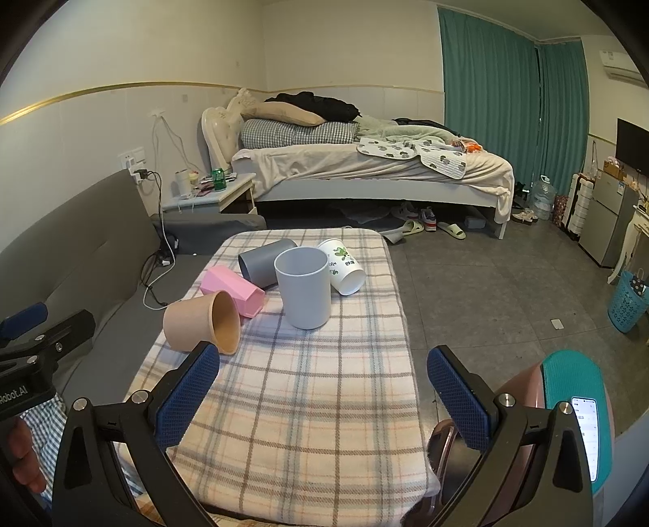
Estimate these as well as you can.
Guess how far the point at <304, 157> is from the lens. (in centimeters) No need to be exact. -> Its depth is about 148 centimeters.
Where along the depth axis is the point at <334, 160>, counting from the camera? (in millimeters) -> The camera is 1465 millimeters from the point at <334, 160>.
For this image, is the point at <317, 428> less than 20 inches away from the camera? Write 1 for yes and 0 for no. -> 1
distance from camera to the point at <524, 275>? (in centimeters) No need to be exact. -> I'd estimate 121 centimeters.
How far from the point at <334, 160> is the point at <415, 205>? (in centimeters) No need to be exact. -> Close to 74 centimeters.
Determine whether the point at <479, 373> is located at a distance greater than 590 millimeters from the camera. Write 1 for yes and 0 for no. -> 1
